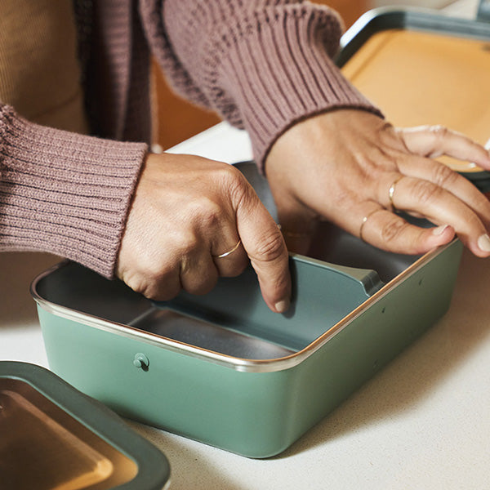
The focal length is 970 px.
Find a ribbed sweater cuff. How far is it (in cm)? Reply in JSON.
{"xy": [287, 73], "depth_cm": 61.1}
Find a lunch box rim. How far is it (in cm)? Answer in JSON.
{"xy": [220, 356], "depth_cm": 42.6}
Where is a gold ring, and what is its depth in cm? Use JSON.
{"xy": [393, 192], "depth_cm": 56.9}
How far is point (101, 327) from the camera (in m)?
0.45
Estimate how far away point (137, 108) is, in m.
0.79
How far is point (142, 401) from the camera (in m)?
0.46
